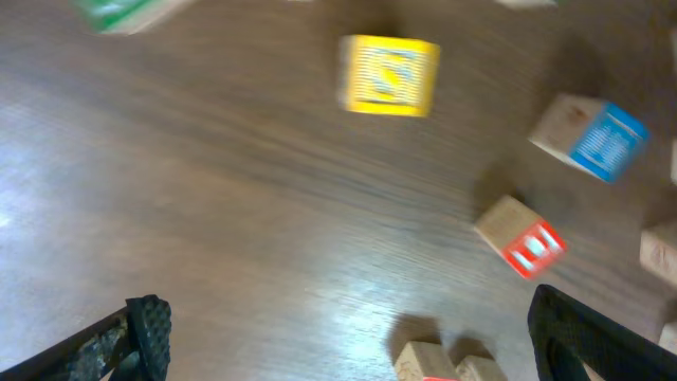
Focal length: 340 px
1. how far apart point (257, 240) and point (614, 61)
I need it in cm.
22.1 cm.
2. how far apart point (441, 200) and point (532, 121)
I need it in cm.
6.7 cm.
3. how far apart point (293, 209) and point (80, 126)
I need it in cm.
11.0 cm.
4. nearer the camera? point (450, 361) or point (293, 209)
Point (293, 209).
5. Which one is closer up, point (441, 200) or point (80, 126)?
Point (80, 126).
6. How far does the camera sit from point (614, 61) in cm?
18.6 cm.
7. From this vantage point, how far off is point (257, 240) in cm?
19.9 cm.
